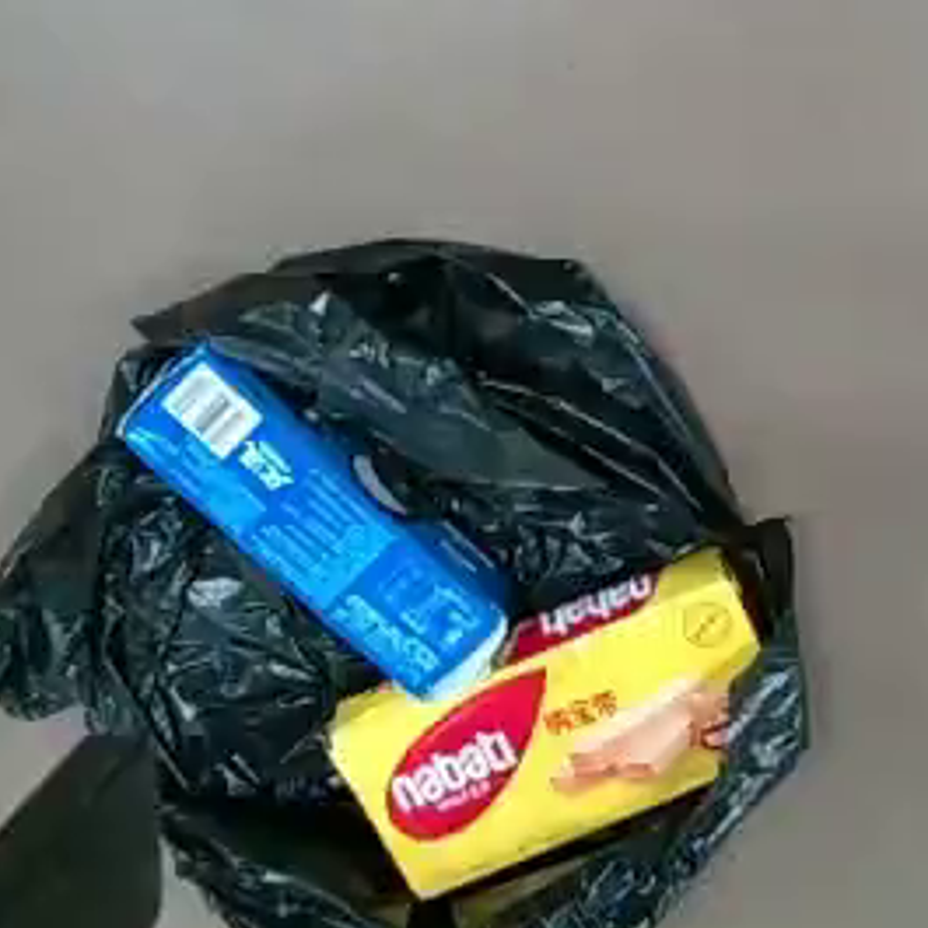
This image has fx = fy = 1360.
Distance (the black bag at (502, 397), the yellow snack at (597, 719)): 6 inches
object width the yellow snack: 4 inches
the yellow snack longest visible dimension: 8 inches
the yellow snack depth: 24 inches
